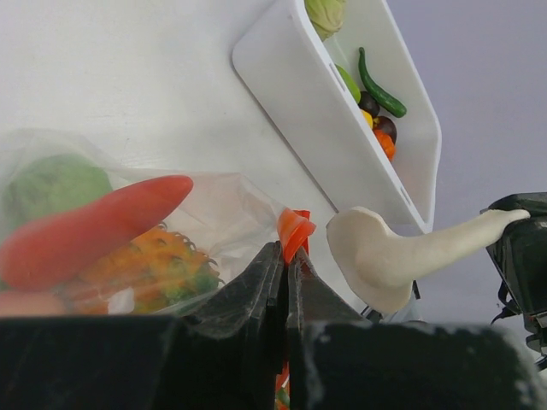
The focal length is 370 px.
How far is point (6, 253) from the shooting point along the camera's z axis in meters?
0.281

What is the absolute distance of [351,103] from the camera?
45.4 cm

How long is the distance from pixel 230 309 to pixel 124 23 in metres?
0.416

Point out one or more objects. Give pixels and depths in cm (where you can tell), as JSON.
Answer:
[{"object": "orange bumpy fruit", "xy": [146, 260]}, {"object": "pale mushroom", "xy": [377, 256]}, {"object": "zipper", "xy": [297, 231], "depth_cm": 13.5}, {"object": "green ball", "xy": [56, 184], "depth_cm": 32.0}, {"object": "red carrot", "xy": [85, 231], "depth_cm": 29.6}]

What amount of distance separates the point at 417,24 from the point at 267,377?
0.845m

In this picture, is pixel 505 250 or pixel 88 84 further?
pixel 88 84

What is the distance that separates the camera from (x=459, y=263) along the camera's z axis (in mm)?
812

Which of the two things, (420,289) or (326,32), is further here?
(420,289)

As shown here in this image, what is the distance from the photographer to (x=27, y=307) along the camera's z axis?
27.6 cm

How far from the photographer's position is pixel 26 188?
12.09 inches

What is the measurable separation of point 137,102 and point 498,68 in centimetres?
66.7

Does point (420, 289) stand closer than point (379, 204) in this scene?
No

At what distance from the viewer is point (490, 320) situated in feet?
2.638

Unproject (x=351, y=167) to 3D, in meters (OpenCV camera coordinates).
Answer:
(0.116, -0.055, 0.541)

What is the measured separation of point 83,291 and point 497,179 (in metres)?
0.761

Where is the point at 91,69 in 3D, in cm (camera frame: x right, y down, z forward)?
(-17.4, -13.1, 37.0)

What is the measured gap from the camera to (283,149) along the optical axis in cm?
57.5

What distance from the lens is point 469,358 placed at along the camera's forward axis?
0.031m
